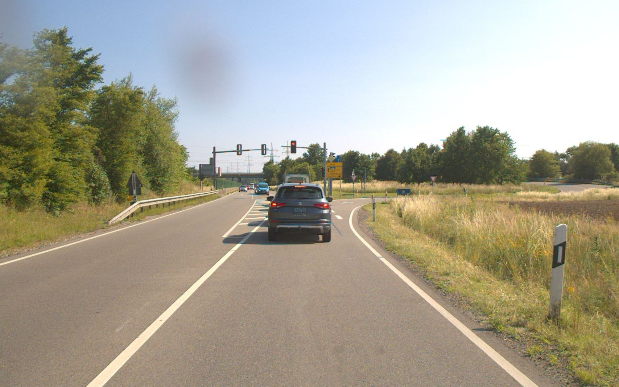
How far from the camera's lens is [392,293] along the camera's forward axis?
859 cm

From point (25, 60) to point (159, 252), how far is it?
12.7 metres

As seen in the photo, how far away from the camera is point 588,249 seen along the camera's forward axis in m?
11.0

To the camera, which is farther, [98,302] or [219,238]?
[219,238]

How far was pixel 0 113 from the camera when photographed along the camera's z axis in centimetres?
2095

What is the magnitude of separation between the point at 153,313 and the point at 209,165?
64954mm

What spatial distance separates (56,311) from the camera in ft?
22.9

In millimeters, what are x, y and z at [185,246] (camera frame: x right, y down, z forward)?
(-3137, 1272, 14852)

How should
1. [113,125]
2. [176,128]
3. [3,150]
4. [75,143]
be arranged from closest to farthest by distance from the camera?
[3,150] → [75,143] → [113,125] → [176,128]

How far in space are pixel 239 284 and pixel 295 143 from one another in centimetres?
5839

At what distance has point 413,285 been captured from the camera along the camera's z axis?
9.23 metres

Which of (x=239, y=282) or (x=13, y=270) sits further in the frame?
(x=13, y=270)

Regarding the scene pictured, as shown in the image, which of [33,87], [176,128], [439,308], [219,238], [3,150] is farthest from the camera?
[176,128]

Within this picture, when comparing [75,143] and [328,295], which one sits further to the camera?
[75,143]

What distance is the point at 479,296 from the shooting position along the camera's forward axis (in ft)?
26.7

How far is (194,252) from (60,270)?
3499mm

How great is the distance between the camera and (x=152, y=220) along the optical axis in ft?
81.2

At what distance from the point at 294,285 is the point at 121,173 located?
26920 millimetres

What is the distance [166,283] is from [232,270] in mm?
1748

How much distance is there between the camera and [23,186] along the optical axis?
69.4ft

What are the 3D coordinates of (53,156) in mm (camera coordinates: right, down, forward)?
(-9764, -1330, 22310)

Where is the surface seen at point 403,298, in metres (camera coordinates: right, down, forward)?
(1.30, 1.38, 8.08)

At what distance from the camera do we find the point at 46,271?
10.4 m
